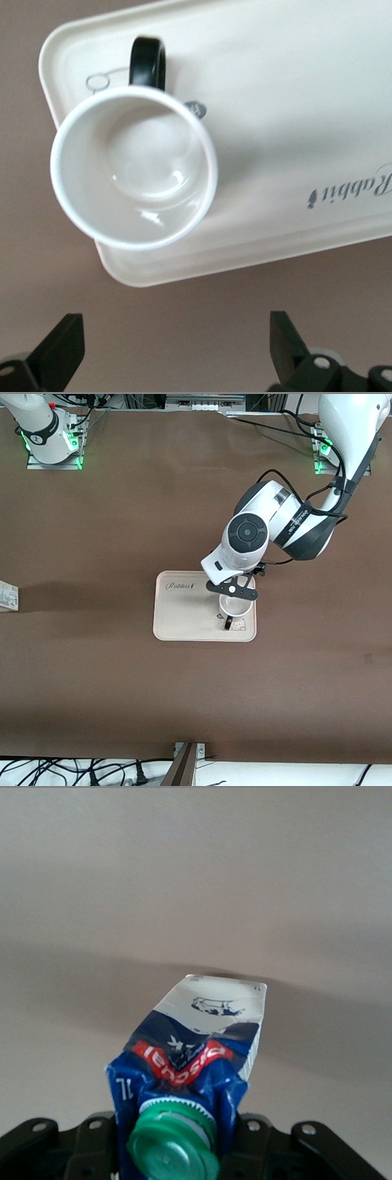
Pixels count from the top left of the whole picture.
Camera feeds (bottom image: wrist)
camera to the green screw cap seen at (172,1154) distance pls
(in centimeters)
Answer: Around 10.1 cm.
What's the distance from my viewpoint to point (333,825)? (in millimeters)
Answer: Estimated at 262 mm.
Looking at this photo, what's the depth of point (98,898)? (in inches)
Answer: 12.4 in, roughly.
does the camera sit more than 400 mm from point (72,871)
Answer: No
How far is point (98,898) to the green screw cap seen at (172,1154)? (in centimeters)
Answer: They're about 27.1 cm apart.
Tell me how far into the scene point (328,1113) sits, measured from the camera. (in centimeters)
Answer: The depth is 36.9 cm.
